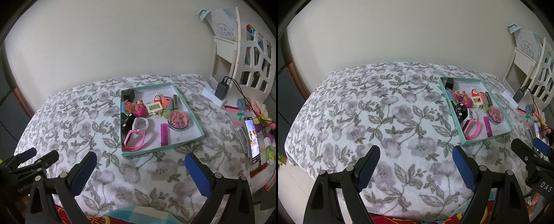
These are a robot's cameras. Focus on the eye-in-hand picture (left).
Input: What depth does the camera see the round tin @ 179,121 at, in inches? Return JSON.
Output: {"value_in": 11.9}
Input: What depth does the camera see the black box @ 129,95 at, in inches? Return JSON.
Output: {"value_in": 15.4}
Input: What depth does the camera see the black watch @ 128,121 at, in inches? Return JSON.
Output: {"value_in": 12.5}
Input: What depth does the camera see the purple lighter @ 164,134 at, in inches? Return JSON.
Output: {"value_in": 11.5}
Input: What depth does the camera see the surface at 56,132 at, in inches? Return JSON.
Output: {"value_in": 14.8}
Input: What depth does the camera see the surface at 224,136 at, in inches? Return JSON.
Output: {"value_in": 10.4}
